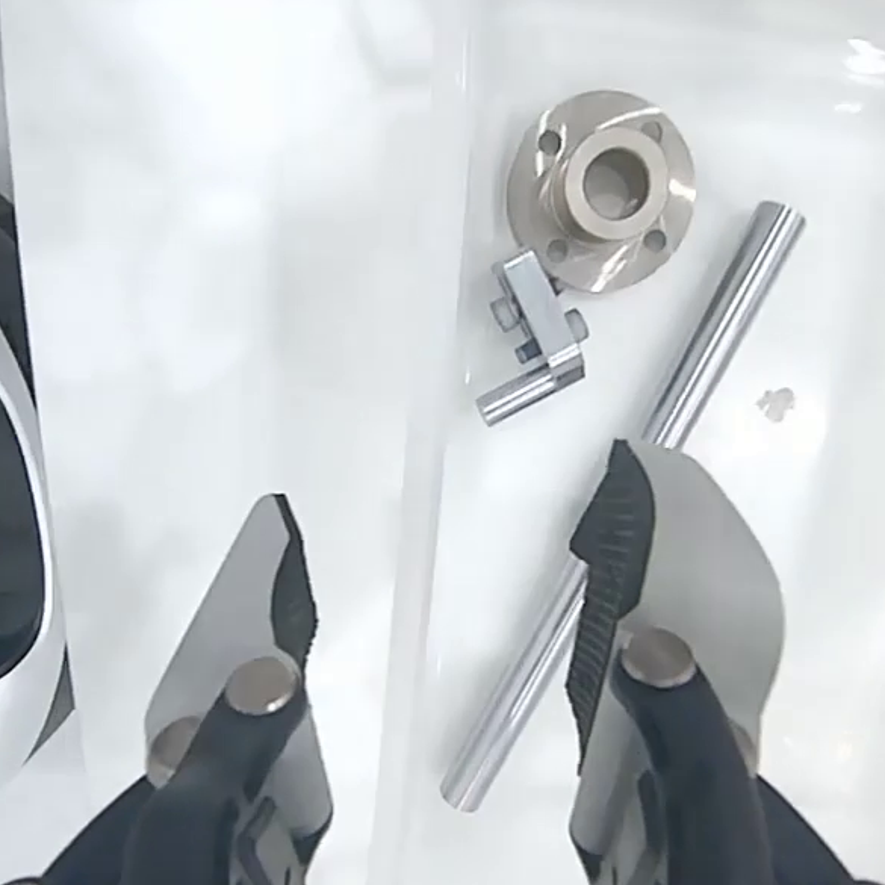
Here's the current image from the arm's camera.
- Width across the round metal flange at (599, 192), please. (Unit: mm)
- 54mm
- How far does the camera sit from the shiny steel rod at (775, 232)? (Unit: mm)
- 224mm
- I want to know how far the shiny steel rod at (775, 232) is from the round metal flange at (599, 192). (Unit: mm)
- 59mm
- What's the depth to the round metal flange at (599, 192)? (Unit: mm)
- 210mm
